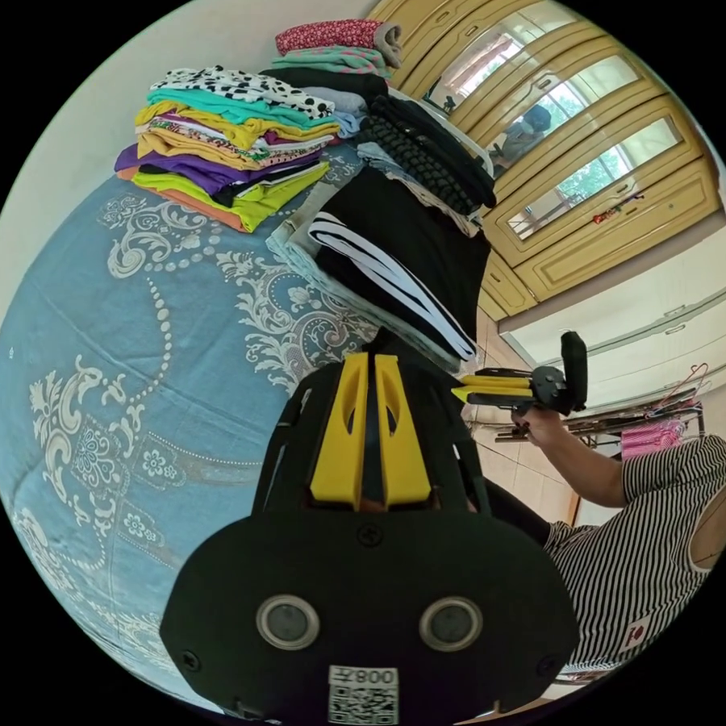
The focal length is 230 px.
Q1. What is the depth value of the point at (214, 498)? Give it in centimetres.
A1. 27 centimeters

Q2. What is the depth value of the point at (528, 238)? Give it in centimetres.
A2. 110 centimeters

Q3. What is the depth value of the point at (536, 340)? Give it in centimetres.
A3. 167 centimeters

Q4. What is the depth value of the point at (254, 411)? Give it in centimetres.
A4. 33 centimeters

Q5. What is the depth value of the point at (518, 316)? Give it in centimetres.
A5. 167 centimeters

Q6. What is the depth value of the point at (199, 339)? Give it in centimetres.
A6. 32 centimeters

